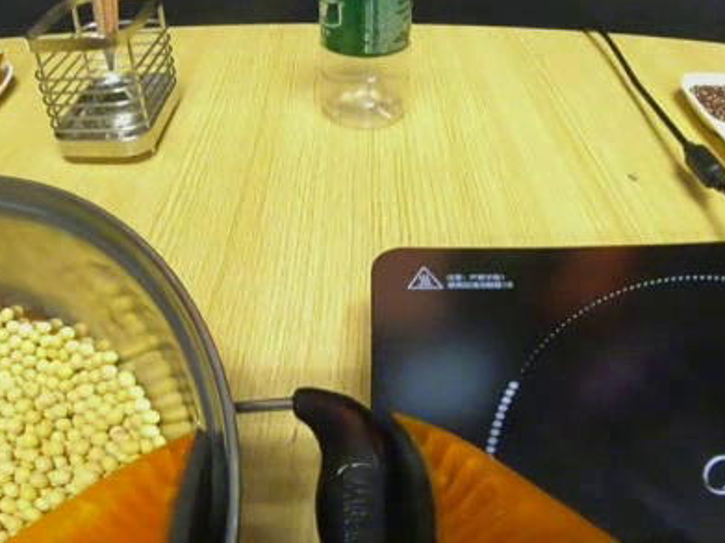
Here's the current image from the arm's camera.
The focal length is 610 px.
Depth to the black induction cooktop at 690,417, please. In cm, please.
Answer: Looks like 20.4 cm.
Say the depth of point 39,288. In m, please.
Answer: I'd estimate 0.226 m.
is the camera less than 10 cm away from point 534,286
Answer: No.
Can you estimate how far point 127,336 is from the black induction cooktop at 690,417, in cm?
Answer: Estimated: 22.0 cm.
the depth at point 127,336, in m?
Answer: About 0.210 m.
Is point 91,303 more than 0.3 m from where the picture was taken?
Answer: No.
